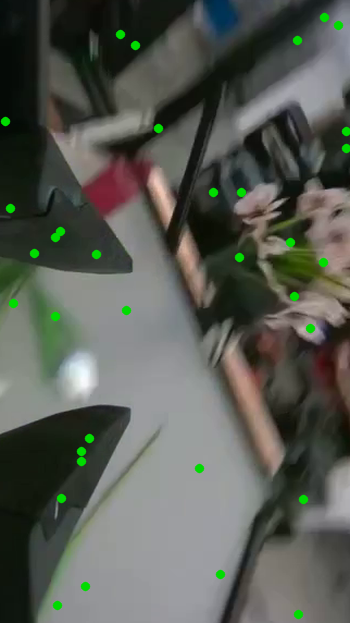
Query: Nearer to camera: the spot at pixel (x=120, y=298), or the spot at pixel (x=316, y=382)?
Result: The spot at pixel (x=120, y=298)
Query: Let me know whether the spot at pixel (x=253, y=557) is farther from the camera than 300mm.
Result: Yep
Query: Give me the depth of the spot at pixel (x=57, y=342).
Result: Approximately 395mm
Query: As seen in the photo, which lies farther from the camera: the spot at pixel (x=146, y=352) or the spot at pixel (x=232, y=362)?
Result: The spot at pixel (x=232, y=362)
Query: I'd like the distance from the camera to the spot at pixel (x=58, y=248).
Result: Approximately 75mm
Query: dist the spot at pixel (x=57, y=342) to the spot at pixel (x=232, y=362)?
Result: Approximately 462mm
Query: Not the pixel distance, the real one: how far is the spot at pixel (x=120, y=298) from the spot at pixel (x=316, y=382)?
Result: Approximately 3940mm
